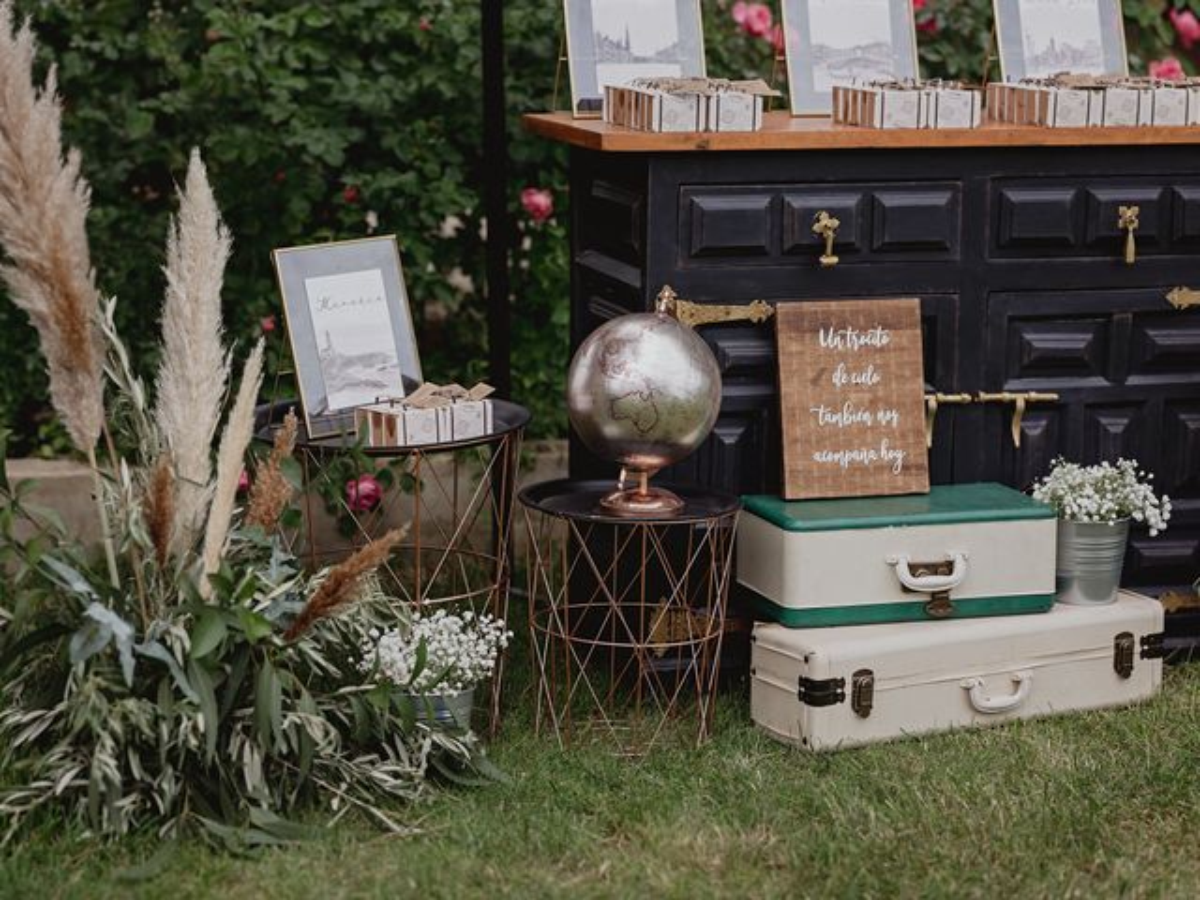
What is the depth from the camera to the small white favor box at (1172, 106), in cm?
413.7
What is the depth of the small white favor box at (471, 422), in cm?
375.2
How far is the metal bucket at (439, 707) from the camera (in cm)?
366.2
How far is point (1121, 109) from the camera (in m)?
4.109
